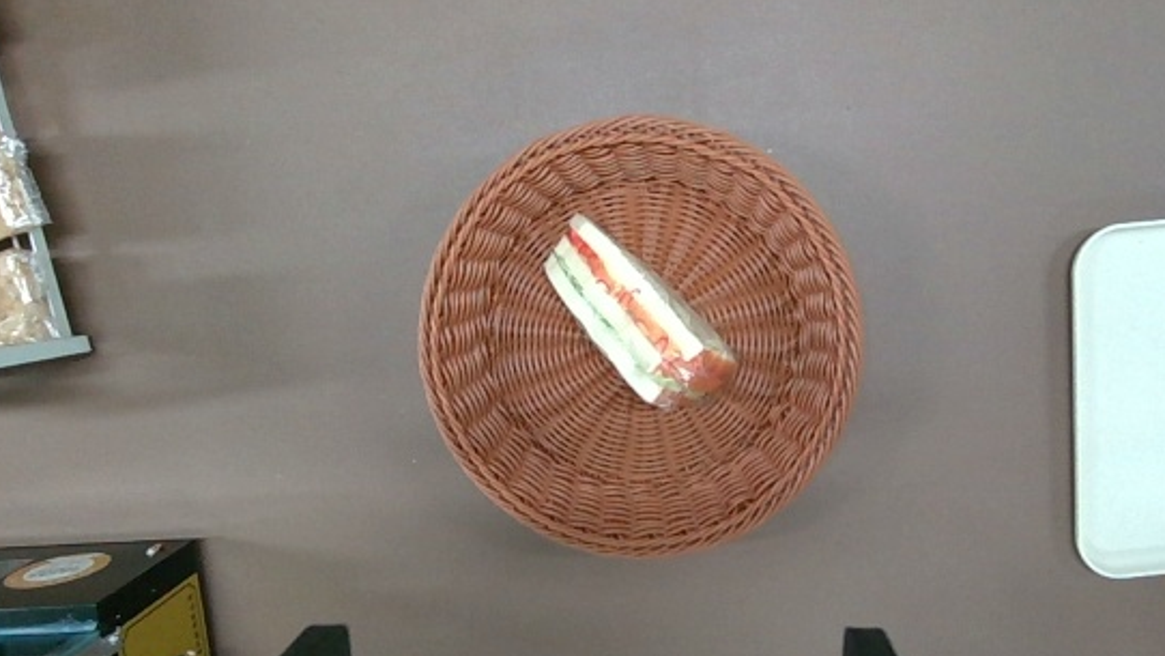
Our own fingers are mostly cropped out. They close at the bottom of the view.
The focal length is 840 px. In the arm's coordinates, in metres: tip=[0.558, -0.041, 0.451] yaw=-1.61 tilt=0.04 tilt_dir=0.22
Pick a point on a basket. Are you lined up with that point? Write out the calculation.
Basket: pixel (600, 469)
Going straight down, the gripper lands at: (647, 392)
Error right in the image ≈ -0.037 m
Error up in the image ≈ -0.075 m
Image right, in the arm's axes = (cos(yaw), sin(yaw)) = (cos(-1.61), sin(-1.61)) = (-0.039, -0.999)
Image up, in the arm's axes = (-sin(yaw), cos(yaw)) = (0.999, -0.039)
Move = error right · image right + error up · image up = -0.037 · (-0.039, -0.999) + (-0.075) · (0.999, -0.039) = (-0.073, 0.040) m
New position = tip + move = (0.558, -0.041) + (-0.073, 0.040) = (0.485, -0.001) m
Distance to move = √((-0.073)² + 0.040²) = 0.083 m
Lined up (within 0.02 m)? 0.083 ≥ 0.02, so no
